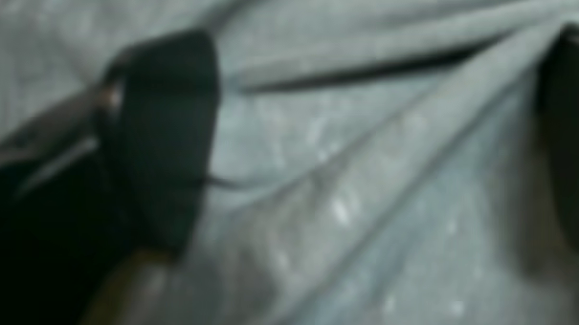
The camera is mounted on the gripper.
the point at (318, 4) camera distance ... 4 inches.
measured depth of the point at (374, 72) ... 4 inches.
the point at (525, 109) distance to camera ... 4 inches.
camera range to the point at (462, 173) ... 4 inches.
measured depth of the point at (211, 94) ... 4 inches.
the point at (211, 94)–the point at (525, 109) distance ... 2 inches.
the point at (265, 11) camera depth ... 4 inches.
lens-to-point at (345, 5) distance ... 4 inches.
